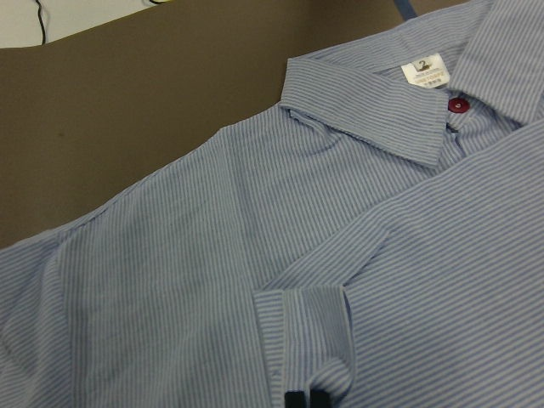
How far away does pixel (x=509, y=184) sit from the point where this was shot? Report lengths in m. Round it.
0.21 m
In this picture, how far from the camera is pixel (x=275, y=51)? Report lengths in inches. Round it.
12 in
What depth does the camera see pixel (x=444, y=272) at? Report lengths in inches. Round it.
8 in
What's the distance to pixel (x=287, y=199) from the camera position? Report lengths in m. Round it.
0.24 m
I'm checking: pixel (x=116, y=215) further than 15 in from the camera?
no
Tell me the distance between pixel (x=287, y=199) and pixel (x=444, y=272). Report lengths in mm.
95 mm
